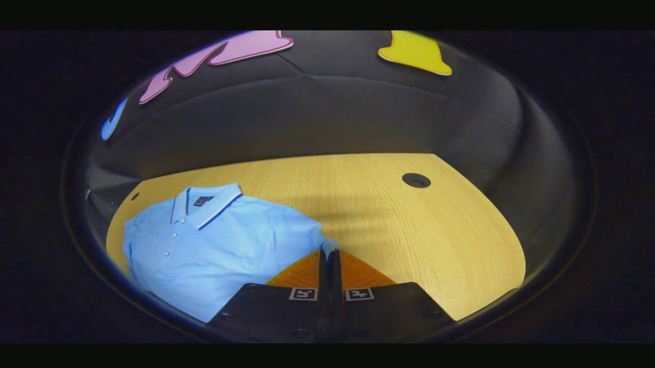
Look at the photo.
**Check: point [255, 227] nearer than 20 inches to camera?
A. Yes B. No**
A. Yes

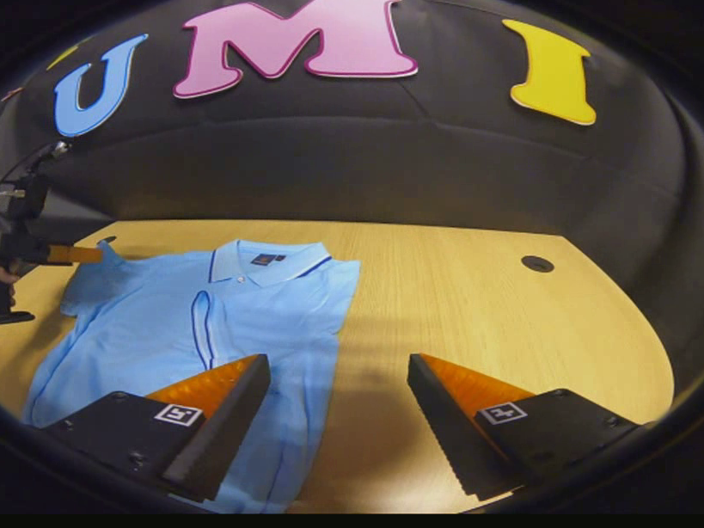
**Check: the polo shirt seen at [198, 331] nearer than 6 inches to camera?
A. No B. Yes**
A. No

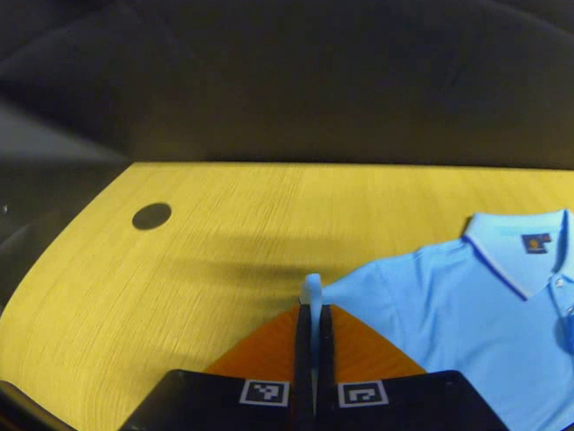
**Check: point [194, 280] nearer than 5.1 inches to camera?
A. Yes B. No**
B. No

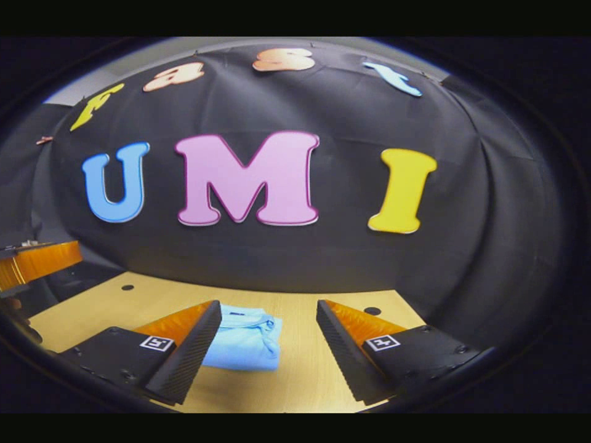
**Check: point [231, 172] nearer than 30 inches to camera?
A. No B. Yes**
B. Yes

